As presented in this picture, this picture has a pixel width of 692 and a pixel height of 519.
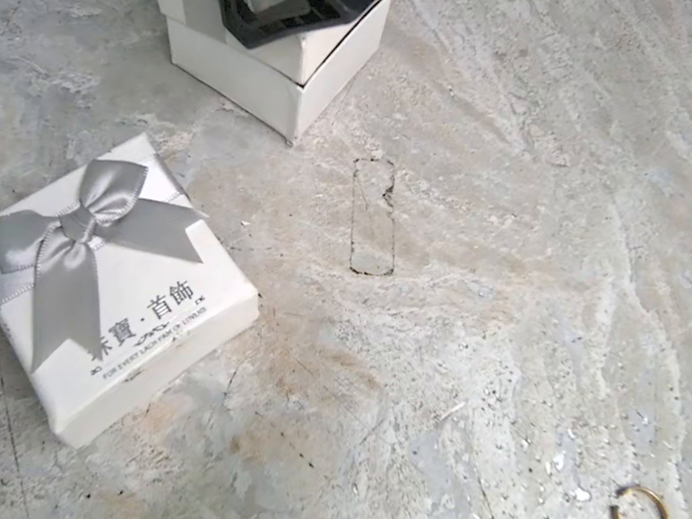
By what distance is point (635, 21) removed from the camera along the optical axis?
338mm

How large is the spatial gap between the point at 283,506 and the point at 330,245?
0.319 ft

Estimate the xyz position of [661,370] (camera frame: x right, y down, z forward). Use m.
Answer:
(0.129, 0.042, 0.254)

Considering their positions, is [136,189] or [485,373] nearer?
[136,189]

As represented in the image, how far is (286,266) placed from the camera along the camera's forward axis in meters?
0.248

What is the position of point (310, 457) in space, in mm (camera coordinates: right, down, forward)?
(-13, 66, 220)

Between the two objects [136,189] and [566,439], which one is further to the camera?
[566,439]

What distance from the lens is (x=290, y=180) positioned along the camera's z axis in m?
0.265

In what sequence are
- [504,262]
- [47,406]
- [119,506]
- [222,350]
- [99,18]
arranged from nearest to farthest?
[47,406], [119,506], [222,350], [504,262], [99,18]

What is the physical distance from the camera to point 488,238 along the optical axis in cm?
26.8

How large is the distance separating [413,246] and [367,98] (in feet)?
0.250

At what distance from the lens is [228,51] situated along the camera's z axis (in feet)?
0.814

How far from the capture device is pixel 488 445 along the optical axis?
0.231 m

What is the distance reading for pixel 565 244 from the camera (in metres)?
0.272

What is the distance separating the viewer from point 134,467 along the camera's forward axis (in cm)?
21.0

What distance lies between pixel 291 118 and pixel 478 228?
0.307ft

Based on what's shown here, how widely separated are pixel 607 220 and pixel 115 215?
21.3 cm

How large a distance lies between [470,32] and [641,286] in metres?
0.147

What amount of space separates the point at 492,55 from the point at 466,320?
14.1cm

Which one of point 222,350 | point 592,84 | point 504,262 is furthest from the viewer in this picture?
point 592,84

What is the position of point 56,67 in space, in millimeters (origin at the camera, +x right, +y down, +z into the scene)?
(-134, -83, 271)

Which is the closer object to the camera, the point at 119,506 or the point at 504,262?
the point at 119,506

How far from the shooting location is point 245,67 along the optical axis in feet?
0.821
